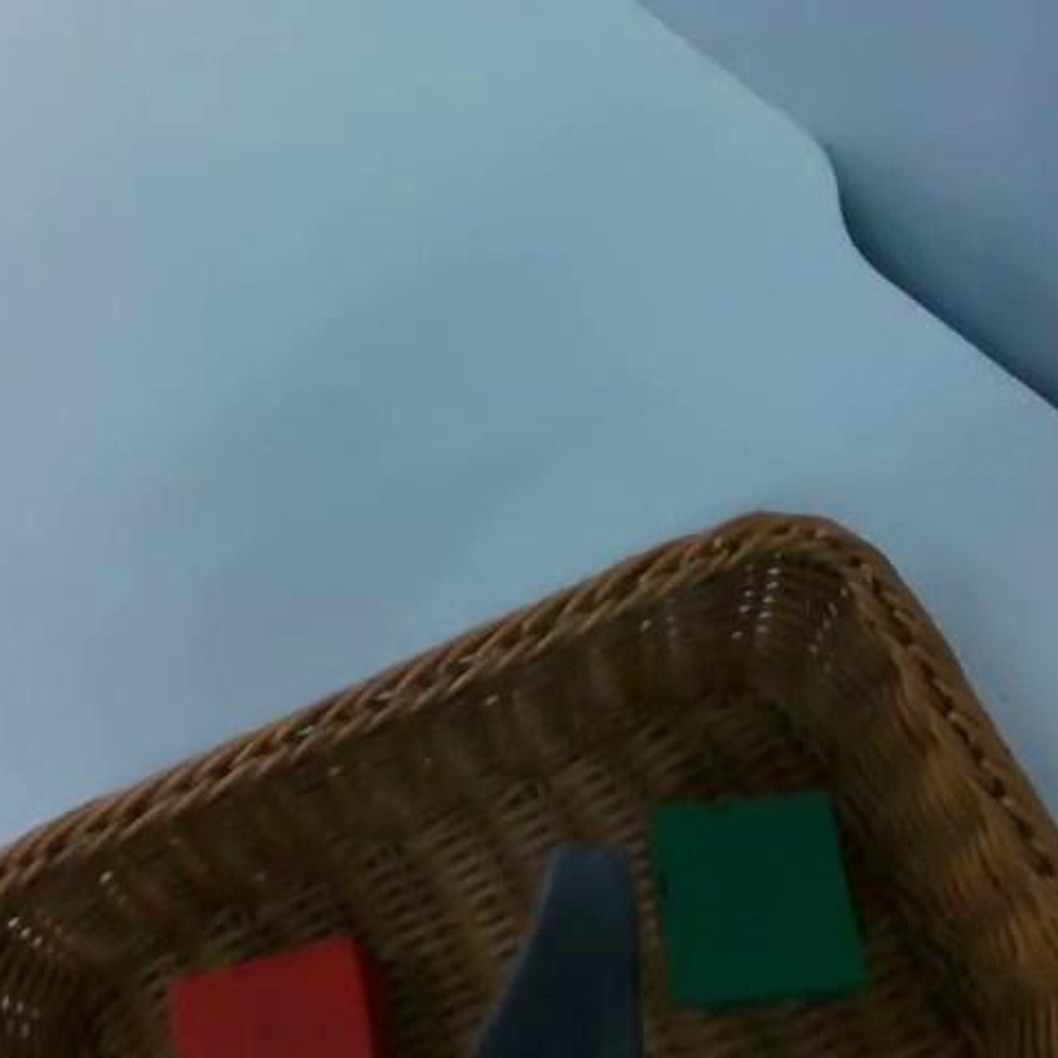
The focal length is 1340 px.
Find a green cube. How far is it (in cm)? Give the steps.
Pixel: (754, 895)
Edge pixels: (744, 799), (769, 1000)
Size in pixels = √((769 - 744)² + (1000 - 799)²) = 203 px
Physical size ≈ 5.0 cm
Distance from the camera = focal length × physical size / size in pixels = 1340 × 5.0 / 203 = 33.0 cm
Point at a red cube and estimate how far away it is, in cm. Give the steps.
Pixel: (272, 1006)
Edge pixels: (173, 998), (369, 998)
Size in pixels = 369 - 173 = 196 px
Physical size ≈ 5.1 cm
Distance from the camera = focal length × physical size / size in pixels = 1340 × 5.1 / 196 = 34.9 cm
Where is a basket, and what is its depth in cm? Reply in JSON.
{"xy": [455, 684], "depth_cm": 37.2}
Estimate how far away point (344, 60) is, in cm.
53.4
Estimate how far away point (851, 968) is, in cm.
34.0
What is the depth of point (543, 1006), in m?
0.09
